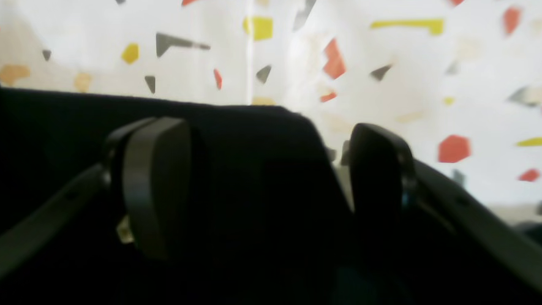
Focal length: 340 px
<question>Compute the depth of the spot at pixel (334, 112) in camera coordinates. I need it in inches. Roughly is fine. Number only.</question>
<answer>6</answer>
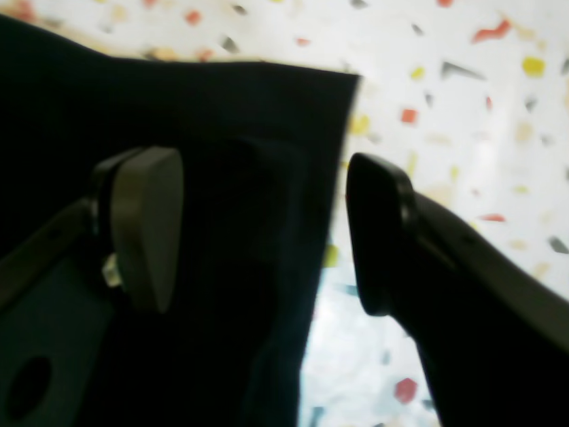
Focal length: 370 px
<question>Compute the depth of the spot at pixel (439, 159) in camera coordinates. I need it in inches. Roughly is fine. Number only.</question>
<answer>8</answer>
